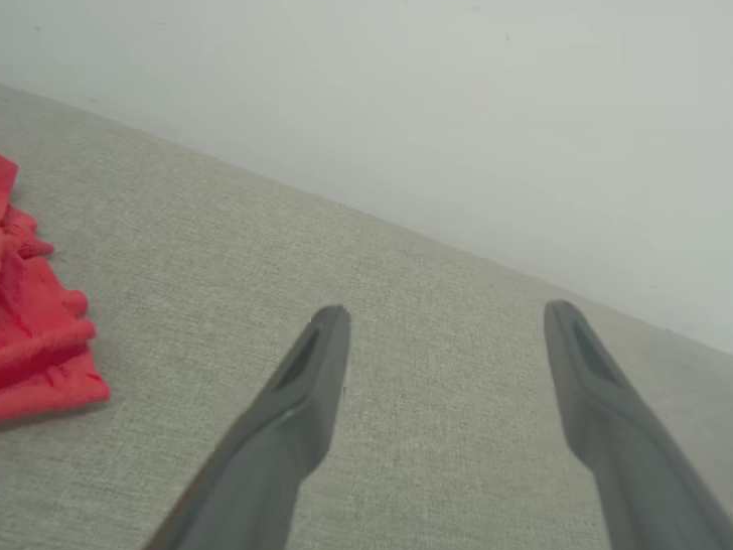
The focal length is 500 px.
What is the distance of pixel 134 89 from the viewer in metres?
0.581

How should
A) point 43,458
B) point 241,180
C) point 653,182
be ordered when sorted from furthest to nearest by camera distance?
1. point 653,182
2. point 241,180
3. point 43,458

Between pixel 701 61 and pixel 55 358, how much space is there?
61.7cm

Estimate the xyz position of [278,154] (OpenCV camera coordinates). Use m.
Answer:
(-0.098, -0.138, 0.600)

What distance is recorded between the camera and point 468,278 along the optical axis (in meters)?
0.409

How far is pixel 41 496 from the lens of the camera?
189 mm

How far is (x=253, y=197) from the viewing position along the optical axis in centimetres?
40.4

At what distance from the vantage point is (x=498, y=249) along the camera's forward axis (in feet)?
2.072

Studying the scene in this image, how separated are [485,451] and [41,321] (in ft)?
0.688

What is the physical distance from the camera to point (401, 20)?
1.662 feet

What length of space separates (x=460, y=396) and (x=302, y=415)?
8.70 inches

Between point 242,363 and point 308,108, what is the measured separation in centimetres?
38.1

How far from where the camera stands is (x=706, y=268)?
0.618 meters

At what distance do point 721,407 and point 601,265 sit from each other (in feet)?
0.932

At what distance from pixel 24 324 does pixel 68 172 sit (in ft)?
0.525

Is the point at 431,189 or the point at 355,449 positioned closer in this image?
the point at 355,449

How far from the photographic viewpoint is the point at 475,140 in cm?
56.1

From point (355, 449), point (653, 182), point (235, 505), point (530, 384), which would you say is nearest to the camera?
point (235, 505)

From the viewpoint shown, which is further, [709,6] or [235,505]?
[709,6]

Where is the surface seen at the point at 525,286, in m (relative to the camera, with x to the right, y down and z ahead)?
(0.144, 0.010, 0.435)

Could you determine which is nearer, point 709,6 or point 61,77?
point 709,6

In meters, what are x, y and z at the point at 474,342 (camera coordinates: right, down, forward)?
(0.074, 0.047, 0.333)

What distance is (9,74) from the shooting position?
0.588 meters
